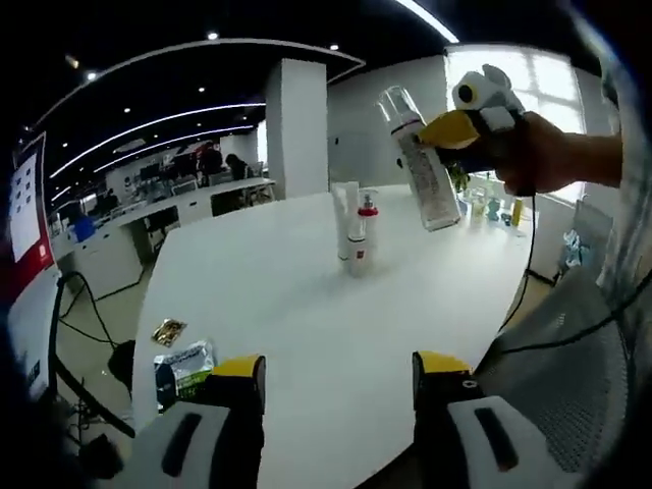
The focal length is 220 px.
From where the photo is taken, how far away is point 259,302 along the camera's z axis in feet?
1.22

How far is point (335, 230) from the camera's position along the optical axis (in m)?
0.69

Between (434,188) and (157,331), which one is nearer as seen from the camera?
(434,188)

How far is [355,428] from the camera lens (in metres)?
0.17

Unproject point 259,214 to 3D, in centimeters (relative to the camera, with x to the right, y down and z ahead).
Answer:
(-34.9, -19.6, 92.3)

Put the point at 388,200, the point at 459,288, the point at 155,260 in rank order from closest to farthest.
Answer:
1. the point at 459,288
2. the point at 388,200
3. the point at 155,260

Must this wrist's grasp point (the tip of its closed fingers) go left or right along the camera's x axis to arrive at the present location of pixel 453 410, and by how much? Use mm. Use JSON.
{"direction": "right", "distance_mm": 44}

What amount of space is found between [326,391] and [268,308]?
189 millimetres

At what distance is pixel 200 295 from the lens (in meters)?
0.39

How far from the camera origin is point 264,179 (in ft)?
8.54

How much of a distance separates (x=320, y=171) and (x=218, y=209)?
155.8 centimetres

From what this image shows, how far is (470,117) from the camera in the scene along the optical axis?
109 millimetres

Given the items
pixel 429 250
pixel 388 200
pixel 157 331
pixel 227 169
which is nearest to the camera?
pixel 157 331

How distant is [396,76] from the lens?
7.088ft

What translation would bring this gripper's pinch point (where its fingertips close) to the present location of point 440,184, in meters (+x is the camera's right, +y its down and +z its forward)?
(0.073, -0.099, 0.002)

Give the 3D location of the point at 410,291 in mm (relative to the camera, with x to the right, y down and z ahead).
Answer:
(139, 64, 384)

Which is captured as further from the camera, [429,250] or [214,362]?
[429,250]

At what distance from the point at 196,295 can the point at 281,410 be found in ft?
1.04

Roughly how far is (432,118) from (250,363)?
2.98 metres

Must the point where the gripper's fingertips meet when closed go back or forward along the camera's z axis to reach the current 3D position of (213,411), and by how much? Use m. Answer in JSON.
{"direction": "back", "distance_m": 0.075}

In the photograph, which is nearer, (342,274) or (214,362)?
(214,362)

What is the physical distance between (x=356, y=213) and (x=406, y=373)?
0.30 meters

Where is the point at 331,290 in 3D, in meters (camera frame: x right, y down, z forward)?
(-0.008, 0.062, 0.400)

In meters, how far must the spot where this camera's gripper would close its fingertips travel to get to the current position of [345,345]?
0.17

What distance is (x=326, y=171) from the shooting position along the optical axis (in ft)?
9.86

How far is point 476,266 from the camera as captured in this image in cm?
45.3

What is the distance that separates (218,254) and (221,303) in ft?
0.84
